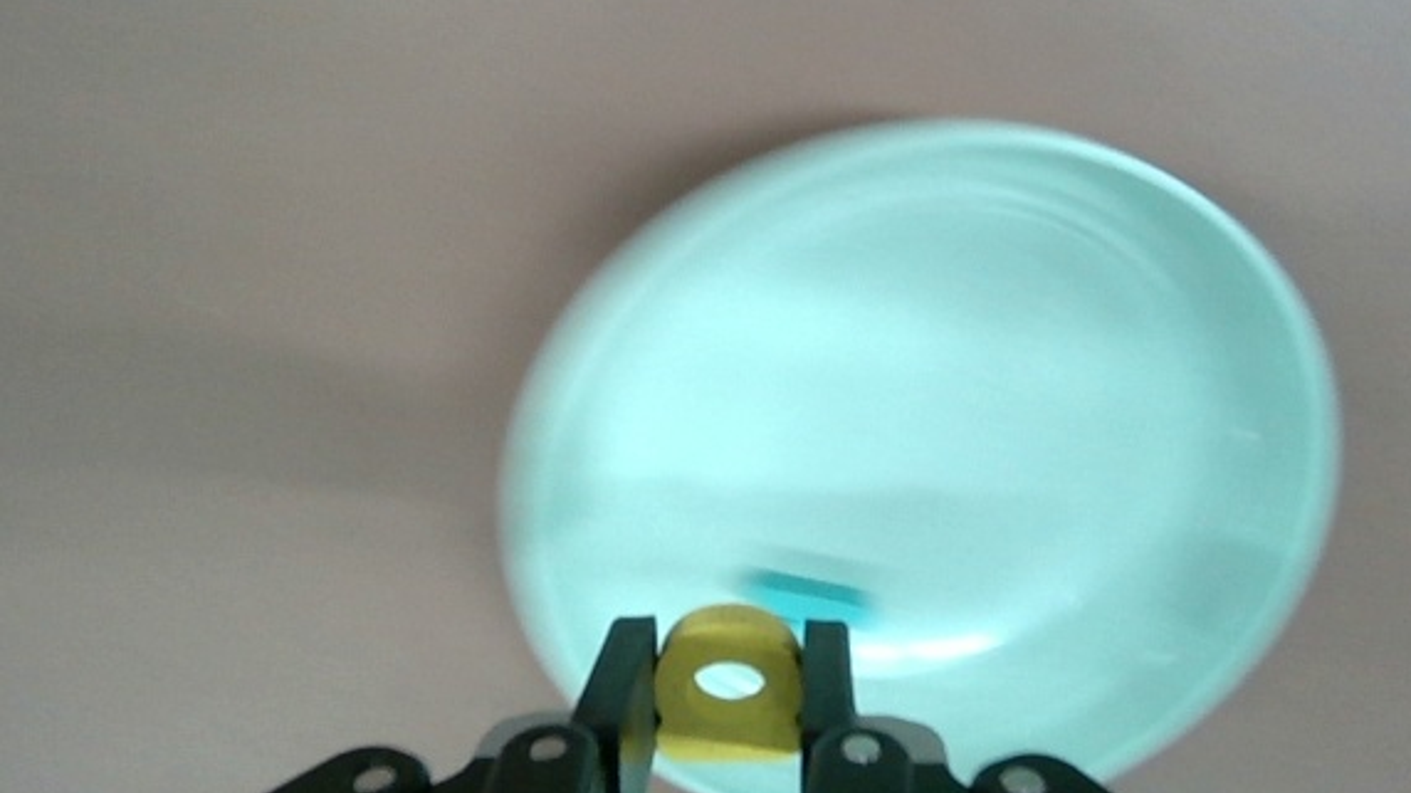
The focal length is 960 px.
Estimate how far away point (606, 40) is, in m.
0.21
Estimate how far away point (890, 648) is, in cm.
26.8
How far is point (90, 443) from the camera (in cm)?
23.0
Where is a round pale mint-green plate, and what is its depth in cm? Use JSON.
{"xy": [969, 391], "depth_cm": 23.9}
